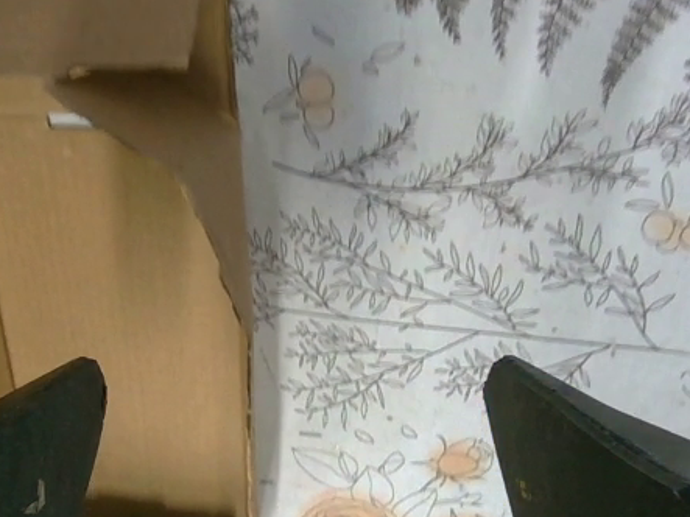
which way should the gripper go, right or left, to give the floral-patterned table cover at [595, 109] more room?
left
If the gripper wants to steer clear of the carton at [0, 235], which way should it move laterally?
right
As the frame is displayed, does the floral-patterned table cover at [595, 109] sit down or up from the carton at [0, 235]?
up
